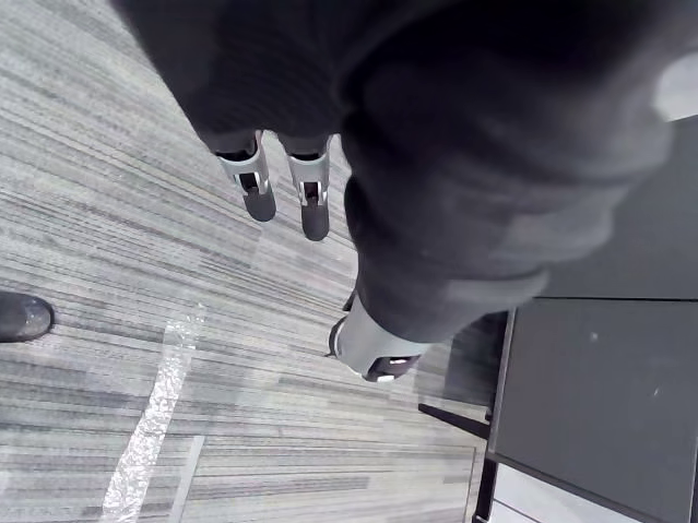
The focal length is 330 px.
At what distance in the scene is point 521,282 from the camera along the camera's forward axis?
81 mm

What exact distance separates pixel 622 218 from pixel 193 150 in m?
0.84

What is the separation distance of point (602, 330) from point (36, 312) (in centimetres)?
93.1

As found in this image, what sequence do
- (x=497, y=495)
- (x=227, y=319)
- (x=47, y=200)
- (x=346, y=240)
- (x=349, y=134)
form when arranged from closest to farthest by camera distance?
(x=349, y=134), (x=47, y=200), (x=227, y=319), (x=346, y=240), (x=497, y=495)

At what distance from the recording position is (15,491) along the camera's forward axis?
1.410 ft

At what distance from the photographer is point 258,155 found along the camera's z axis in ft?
0.43

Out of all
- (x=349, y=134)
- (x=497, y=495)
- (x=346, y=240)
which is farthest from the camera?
(x=497, y=495)

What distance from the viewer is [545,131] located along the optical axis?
50 mm

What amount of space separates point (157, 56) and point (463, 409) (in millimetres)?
1186

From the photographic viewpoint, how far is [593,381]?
60.6cm

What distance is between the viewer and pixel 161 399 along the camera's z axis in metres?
0.54

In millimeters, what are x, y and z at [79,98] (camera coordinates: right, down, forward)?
(-383, -231, 486)

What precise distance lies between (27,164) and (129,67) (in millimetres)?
205

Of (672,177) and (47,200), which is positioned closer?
(47,200)

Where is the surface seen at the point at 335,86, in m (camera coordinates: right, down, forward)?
(-0.002, -0.034, 0.066)

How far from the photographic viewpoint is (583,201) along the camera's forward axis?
0.06 m

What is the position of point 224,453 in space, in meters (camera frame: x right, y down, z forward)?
(-0.224, 0.349, 0.592)

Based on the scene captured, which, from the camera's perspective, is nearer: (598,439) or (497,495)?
(598,439)

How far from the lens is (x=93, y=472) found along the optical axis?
48.1 centimetres

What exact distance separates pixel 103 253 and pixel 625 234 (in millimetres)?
935

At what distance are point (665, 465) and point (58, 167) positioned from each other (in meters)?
1.01

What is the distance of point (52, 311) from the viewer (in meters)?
0.46

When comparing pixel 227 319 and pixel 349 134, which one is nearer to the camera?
pixel 349 134
